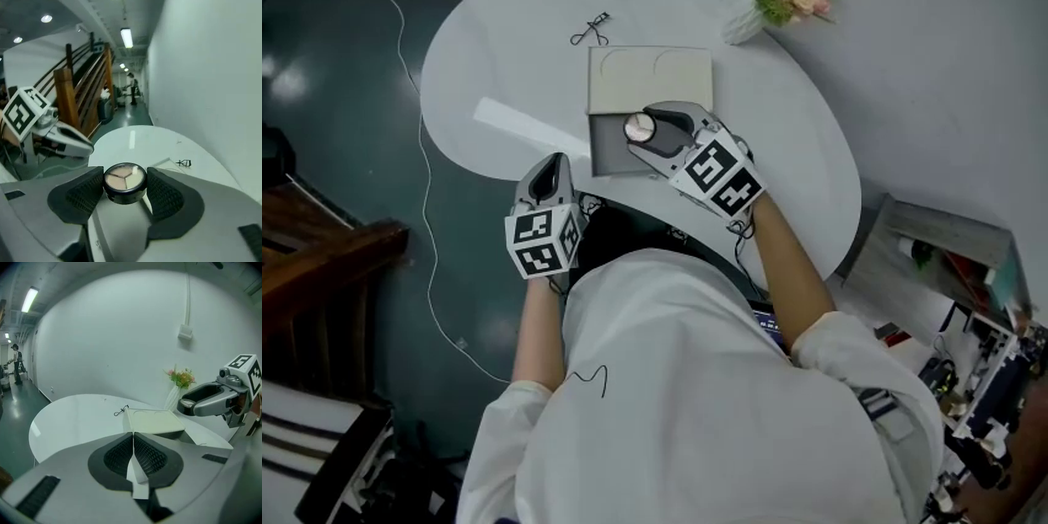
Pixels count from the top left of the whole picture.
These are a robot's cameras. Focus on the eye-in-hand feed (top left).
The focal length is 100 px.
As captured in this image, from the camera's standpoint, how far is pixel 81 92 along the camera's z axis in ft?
4.70

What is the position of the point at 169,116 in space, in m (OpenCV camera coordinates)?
(0.488, -0.181, 1.179)

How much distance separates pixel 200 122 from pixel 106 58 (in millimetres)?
2935

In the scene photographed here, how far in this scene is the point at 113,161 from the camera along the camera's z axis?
0.40 m

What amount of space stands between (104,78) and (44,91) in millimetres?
1599

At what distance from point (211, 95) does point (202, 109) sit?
11.0cm

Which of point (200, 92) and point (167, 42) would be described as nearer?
point (200, 92)

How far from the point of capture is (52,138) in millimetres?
146

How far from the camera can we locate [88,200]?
0.07 metres

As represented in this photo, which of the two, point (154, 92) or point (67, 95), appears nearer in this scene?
point (67, 95)

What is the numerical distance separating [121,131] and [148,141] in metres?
0.20

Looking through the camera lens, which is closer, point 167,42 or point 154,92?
point 167,42

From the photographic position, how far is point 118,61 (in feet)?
11.54

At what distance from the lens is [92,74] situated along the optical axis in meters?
1.68

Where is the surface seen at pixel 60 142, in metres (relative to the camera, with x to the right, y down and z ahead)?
(-0.132, 0.024, 0.154)

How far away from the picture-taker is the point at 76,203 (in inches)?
2.30

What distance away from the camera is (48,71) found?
146.6cm
